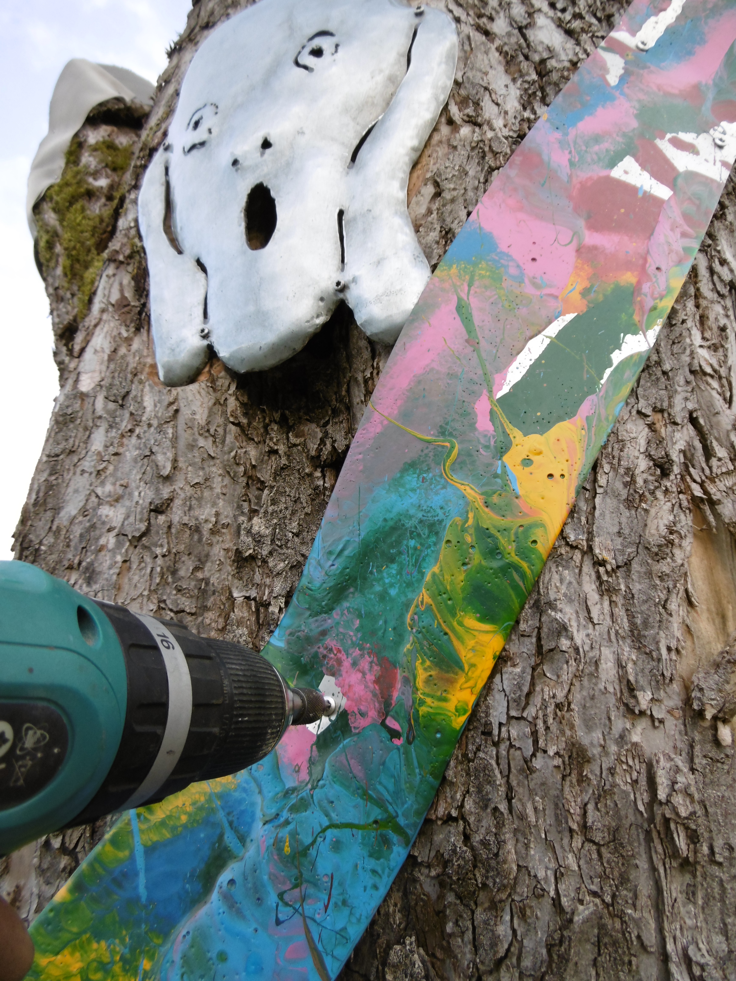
Edge to edge, how wide is the black drill chuck at (214, 712)?
=> 57 millimetres
